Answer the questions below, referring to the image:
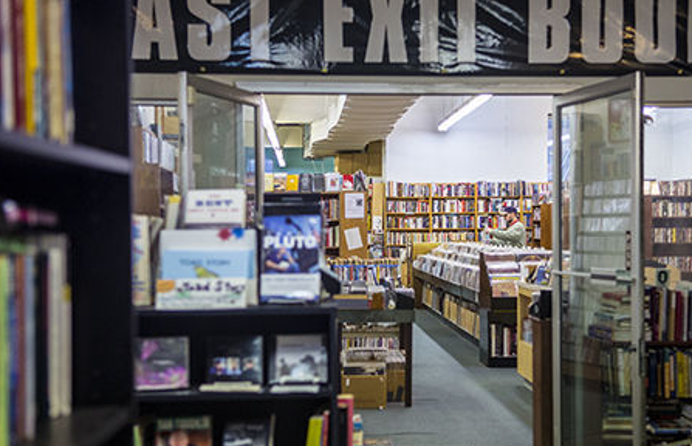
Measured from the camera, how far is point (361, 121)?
533 inches

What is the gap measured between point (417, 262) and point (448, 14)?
9.10 metres

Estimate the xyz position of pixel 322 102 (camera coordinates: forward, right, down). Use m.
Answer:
(16.07, -0.44, -2.27)

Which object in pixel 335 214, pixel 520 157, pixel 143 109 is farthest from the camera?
pixel 520 157

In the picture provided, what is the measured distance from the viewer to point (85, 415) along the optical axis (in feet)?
4.86

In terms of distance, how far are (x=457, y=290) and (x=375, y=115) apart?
3239 mm

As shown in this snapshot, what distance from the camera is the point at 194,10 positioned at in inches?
205

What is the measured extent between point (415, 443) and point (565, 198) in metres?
2.02

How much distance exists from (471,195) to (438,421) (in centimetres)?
1117

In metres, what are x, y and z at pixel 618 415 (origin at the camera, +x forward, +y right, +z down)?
(4.70, 1.56, 1.10)

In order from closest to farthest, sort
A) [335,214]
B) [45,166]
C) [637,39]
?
1. [45,166]
2. [637,39]
3. [335,214]

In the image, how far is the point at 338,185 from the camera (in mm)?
10506

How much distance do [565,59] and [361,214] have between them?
4850mm

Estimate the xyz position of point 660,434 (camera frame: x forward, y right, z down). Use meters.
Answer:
(4.74, 1.82, 1.22)

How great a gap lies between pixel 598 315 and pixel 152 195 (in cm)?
270

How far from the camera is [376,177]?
17.8 metres

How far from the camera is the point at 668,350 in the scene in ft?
15.9

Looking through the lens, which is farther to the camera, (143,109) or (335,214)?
(335,214)

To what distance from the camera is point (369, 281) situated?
29.7 feet

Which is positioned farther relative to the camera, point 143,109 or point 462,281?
point 462,281

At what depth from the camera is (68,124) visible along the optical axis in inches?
58.0

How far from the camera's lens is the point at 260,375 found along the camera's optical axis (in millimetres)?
2986

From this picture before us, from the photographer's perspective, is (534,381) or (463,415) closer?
(534,381)
